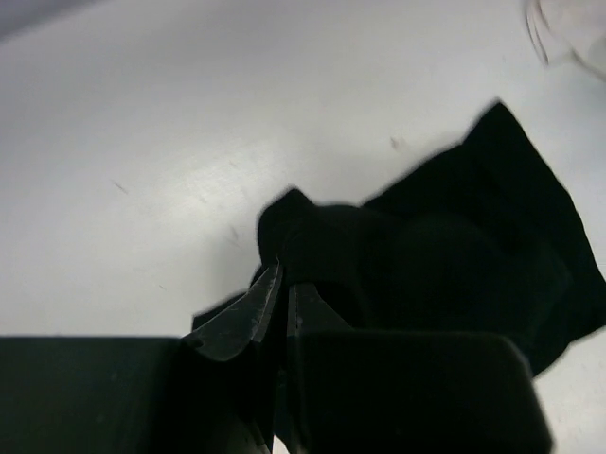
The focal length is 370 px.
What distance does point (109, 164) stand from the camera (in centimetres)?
39.0

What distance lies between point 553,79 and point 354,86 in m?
0.206

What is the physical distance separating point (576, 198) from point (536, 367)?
0.180m

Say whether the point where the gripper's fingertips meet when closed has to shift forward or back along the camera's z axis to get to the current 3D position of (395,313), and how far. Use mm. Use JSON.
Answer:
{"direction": "forward", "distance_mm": 201}

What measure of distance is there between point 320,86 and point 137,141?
201mm

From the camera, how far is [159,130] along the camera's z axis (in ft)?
1.274

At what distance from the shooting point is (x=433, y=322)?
0.354 m

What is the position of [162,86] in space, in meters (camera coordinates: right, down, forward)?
(-0.144, -0.154, 0.388)

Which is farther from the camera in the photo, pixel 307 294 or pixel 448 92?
pixel 448 92

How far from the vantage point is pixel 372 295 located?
346 millimetres

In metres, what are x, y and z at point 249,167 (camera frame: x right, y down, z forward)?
(-0.052, -0.068, 0.387)

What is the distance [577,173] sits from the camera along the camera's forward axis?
1.248 feet

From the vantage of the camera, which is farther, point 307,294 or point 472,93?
point 472,93

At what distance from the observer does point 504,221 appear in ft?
1.217

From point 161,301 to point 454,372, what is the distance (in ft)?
1.308

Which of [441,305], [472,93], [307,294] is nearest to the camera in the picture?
[307,294]

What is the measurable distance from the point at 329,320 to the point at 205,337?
3.0 centimetres

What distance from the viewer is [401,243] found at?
36.1 cm

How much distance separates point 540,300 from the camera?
14.04 inches

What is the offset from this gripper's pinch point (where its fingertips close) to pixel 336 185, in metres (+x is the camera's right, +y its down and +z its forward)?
(0.044, -0.066, 0.236)

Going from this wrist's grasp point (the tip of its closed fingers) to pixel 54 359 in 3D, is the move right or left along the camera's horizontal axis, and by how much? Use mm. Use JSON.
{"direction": "left", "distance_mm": 16}

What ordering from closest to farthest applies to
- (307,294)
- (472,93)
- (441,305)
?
(307,294), (441,305), (472,93)

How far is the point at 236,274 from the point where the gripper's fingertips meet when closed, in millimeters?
249

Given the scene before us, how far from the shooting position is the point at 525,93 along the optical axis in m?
0.380

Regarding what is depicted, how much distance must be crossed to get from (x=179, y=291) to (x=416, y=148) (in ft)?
0.952

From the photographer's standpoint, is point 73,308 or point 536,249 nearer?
point 536,249

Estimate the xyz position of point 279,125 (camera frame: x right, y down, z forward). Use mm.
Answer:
(-20, -112, 386)
